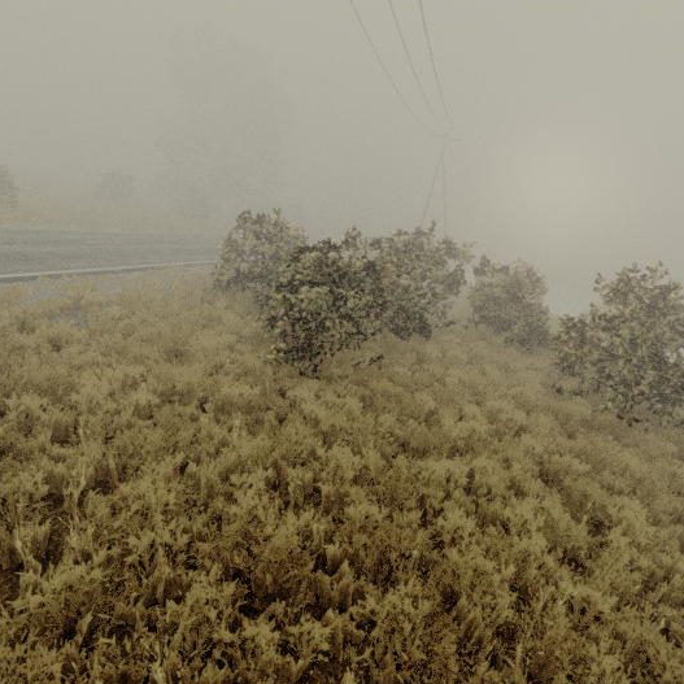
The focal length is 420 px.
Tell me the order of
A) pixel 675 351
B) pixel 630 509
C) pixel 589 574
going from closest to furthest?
1. pixel 589 574
2. pixel 630 509
3. pixel 675 351

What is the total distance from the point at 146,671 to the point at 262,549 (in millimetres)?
1296

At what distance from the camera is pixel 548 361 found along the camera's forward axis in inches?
519

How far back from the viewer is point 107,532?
4.15 metres

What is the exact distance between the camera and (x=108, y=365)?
7.78 m

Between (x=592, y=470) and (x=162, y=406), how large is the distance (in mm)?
7066

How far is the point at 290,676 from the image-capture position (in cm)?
346

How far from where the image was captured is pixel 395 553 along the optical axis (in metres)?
4.17

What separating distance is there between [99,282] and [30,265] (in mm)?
1800

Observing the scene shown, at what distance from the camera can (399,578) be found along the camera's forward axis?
412 centimetres

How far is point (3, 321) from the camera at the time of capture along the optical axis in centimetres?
796

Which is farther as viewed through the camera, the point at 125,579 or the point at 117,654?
the point at 125,579

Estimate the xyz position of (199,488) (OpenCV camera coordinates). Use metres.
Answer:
(-1.74, 1.80, 5.37)

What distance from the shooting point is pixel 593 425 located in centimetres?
885

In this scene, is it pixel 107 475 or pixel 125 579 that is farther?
pixel 107 475

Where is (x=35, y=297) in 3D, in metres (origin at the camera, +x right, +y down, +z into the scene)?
(-7.45, -1.11, 10.69)

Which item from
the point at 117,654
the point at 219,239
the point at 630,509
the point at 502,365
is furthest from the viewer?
the point at 219,239

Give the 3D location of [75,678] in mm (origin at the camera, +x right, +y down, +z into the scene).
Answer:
(-1893, 2402, 3253)

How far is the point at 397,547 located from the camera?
4381 millimetres

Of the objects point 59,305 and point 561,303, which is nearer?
point 59,305

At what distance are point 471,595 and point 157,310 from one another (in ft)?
29.6
